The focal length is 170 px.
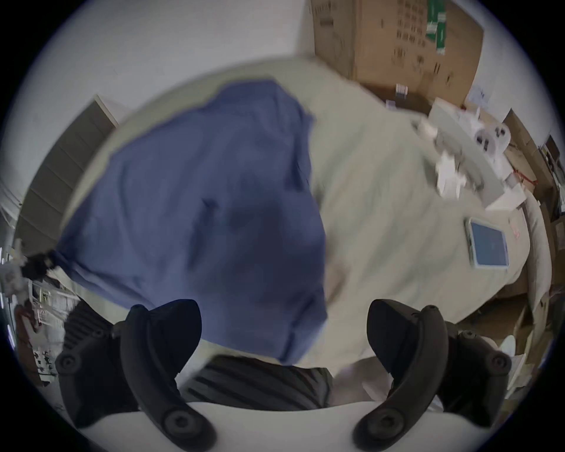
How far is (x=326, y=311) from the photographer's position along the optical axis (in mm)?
138

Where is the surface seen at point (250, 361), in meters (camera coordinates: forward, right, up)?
(0.131, -0.032, -0.137)

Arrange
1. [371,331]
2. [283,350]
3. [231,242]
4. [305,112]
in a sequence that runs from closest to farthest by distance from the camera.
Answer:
1. [371,331]
2. [283,350]
3. [231,242]
4. [305,112]

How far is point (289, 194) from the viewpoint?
0.187m

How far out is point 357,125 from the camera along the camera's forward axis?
237mm

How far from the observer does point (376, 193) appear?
0.590ft

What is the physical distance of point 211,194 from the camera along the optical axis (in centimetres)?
20.2

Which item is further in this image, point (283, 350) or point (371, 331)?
point (283, 350)

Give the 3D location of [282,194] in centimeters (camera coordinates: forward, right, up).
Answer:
(18.9, 0.1, 3.6)

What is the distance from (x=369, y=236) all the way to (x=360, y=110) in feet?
0.898

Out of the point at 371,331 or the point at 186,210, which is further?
the point at 186,210

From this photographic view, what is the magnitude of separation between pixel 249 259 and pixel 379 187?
6.91 inches

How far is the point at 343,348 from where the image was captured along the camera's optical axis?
12.3 cm

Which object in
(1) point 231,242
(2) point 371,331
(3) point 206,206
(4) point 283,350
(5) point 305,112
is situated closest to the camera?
(2) point 371,331

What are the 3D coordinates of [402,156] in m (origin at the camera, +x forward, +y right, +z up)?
(0.201, 0.187, 0.109)

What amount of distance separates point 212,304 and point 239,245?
6.8 centimetres

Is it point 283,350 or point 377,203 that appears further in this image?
point 377,203

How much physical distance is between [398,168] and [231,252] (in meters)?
0.247

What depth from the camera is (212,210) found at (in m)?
0.192

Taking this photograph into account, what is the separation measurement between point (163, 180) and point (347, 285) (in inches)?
12.10

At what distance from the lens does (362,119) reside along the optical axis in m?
0.245

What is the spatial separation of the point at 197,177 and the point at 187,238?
0.096 m

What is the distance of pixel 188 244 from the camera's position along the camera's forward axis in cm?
17.7
